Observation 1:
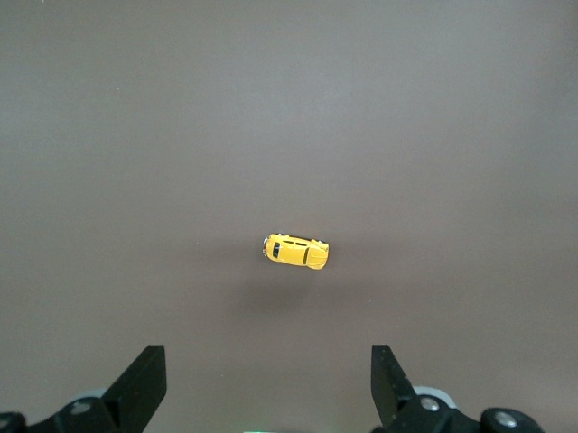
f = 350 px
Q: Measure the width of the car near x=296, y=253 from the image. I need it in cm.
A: Width-wise, the car near x=296, y=253 comes in at 4.5 cm.
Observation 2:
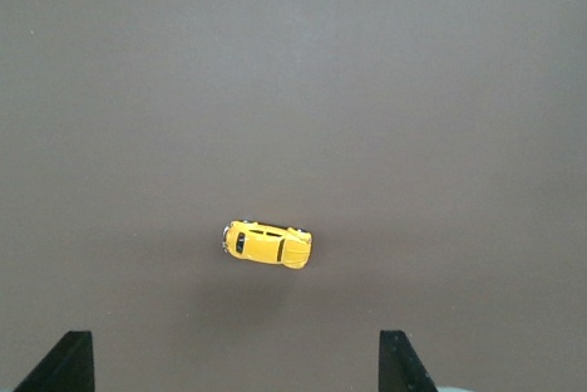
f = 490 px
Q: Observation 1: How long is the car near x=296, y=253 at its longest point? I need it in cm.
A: Physically, the car near x=296, y=253 is about 10.8 cm in length.
